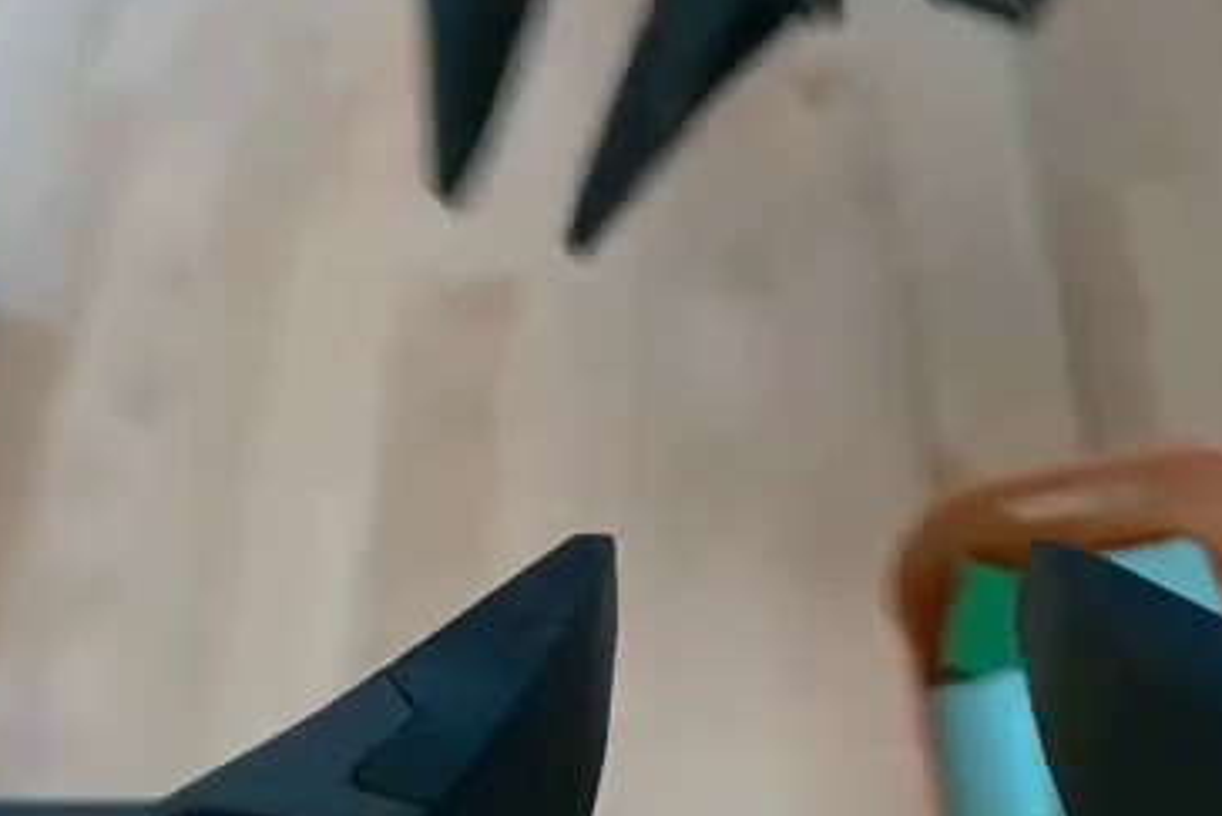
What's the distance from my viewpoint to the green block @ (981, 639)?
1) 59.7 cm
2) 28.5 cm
2

